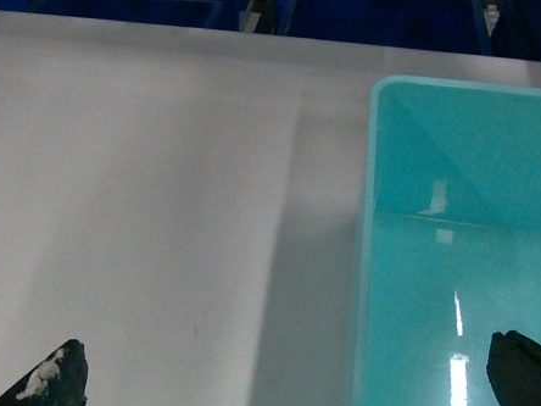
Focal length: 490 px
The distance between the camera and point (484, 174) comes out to 10.6 inches.
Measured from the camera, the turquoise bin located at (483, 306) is 10.8 inches away.
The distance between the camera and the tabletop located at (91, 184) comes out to 12.9 inches.
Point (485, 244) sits 11.6 inches from the camera.
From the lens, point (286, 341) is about 10.4 inches away.
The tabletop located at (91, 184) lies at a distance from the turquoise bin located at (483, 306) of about 10.0 inches.
